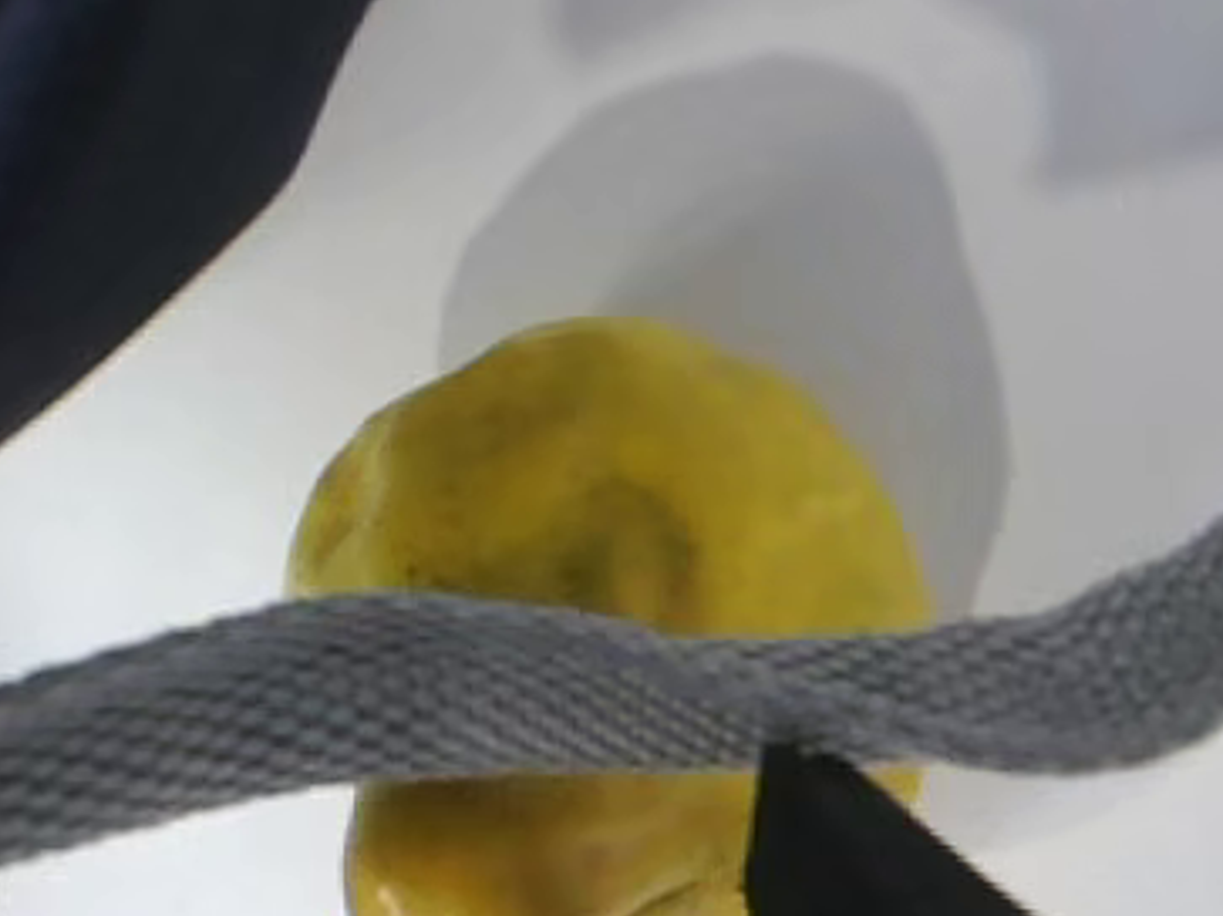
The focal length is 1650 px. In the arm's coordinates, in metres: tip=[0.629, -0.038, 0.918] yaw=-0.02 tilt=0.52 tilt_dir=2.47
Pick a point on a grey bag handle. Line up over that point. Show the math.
Grey bag handle: pixel (399, 705)
Spot straight below the gripper: (433, 812)
Offset right in the picture ≈ 0.008 m, ignoring height (the point only appears left of the landing spot because of the viewpoint)
Offset up in the picture ≈ 0.015 m
Picture right, in the arm's axes = (cos(yaw), sin(yaw)) = (cos(-0.02), sin(-0.02)) = (1.000, -0.020)
Picture up, in the arm's axes = (-sin(yaw), cos(yaw)) = (0.020, 1.000)
Move = offset right × picture right + offset up × picture up = 0.008 × (1.000, -0.020) + 0.015 × (0.020, 1.000) = (0.008, 0.015) m
Target = tip + move = (0.629, -0.038) + (0.008, 0.015) = (0.637, -0.023) m
Distance to move = √(0.008² + 0.015²) = 0.017 m
Lined up before the move (within 0.02 m)? 0.017 < 0.02, so yes
